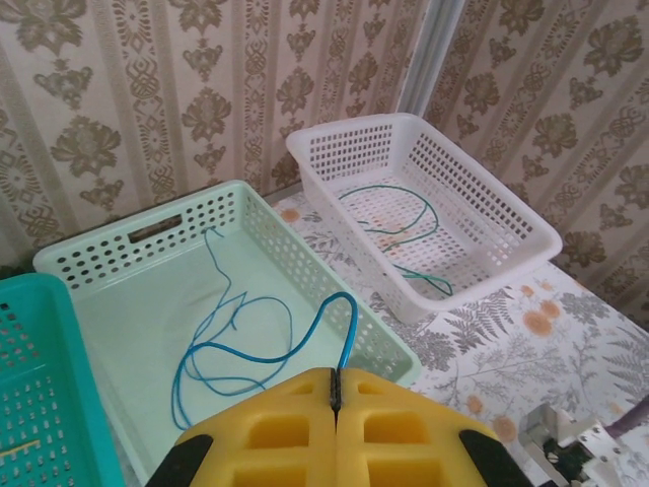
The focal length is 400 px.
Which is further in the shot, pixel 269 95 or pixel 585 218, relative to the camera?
pixel 585 218

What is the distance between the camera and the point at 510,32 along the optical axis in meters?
0.600

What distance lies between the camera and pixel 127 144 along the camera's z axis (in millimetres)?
445

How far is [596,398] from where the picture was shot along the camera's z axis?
0.491 metres

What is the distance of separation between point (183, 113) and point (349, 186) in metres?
0.309

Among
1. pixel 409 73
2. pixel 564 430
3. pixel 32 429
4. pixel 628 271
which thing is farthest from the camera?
pixel 409 73

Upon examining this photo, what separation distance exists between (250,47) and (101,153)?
0.695ft

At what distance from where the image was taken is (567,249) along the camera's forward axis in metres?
0.671

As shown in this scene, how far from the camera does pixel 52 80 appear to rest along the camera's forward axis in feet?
1.169

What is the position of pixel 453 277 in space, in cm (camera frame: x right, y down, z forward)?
(18.6, 4.9, 58.3)

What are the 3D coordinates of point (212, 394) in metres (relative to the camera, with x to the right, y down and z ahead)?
(-0.123, 0.159, 0.418)

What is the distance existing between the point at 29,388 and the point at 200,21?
41.3 centimetres

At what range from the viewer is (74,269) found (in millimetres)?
438

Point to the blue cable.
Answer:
(351, 325)

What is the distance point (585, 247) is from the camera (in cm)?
64.8

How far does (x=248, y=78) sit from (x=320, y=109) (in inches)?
6.21

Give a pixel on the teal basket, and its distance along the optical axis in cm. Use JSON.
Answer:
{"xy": [41, 386], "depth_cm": 39.5}

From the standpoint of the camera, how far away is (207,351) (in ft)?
1.470

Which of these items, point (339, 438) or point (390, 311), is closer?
point (339, 438)
